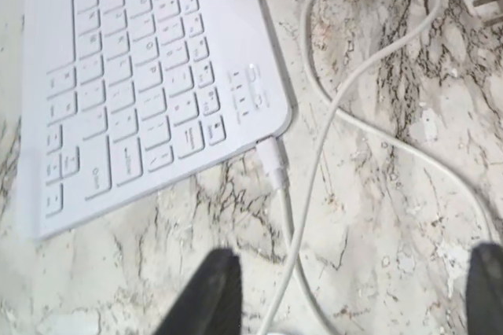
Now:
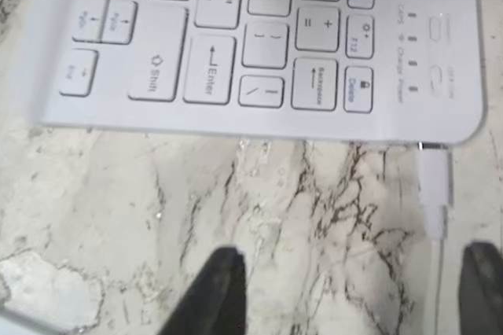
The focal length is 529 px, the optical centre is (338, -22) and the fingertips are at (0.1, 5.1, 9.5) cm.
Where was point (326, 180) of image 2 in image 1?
[212, 190]
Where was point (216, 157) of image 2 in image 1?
[146, 209]
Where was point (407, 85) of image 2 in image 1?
[242, 113]
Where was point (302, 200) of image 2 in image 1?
[201, 207]
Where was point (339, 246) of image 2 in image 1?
[228, 222]
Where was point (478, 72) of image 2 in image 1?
[282, 85]
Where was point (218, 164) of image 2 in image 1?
[148, 212]
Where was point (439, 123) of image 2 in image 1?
[266, 124]
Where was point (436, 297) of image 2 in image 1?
[290, 221]
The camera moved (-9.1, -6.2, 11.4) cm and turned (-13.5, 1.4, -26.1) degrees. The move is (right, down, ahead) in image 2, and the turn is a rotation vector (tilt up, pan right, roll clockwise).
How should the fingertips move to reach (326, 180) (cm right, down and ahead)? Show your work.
In image 1: (212, 190)
Lens distortion: small
Corrected for the turn = (212, 190) rotated by (13.5, -1.4, 26.1) degrees = (155, -14)
Disparity in y = -14 − 180 = -194 px
Pixels from centre = -14 − (-22) = 8 px
Depth = (focal length × move down − pixels from centre × move ahead) ÷ disparity = (529 × (-6.2) − 8 × 11.4) ÷ (-194) = (-3279.8 − 91.2) ÷ (-194) = -3371 ÷ (-194) = 17.4 cm
Right of the camera ≈ -0.4 cm
Down from the camera ≈ 6.2 cm
From the fingertips = (right, down, depth) − fingertips = (-0.4, 6.2, 17.4) − (0.1, 5.1, 9.5) = (-0.5, 1.1, 7.9) cm
Between the fingers? no
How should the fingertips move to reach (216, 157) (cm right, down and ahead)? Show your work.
In image 1: (146, 209)
Lens distortion: small
Corrected for the turn = (146, 209) rotated by (13.5, -1.4, 26.1) degrees = (90, -26)
Disparity in y = -26 − 157 = -183 px
Pixels from centre = -26 − (-22) = -4 px
Depth = (focal length × move down − pixels from centre × move ahead) ÷ disparity = (529 × (-6.2) − (-4) × 11.4) ÷ (-183) = (-3279.8 − (-45.6)) ÷ (-183) = -3234.2 ÷ (-183) = 17.7 cm
Right of the camera ≈ -4.1 cm
Down from the camera ≈ 5.6 cm
From the fingertips = (right, down, depth) − fingertips = (-4.1, 5.6, 17.7) − (0.1, 5.1, 9.5) = (-4.2, 0.5, 8.2) cm
Between the fingers? no
